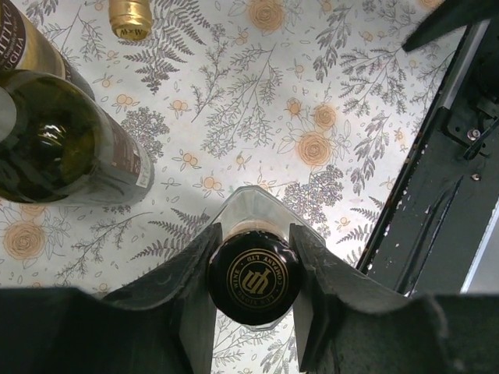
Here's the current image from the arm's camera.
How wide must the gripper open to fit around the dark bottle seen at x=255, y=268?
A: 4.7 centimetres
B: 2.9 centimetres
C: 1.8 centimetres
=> B
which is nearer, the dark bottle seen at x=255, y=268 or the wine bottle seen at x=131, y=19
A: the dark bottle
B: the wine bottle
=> A
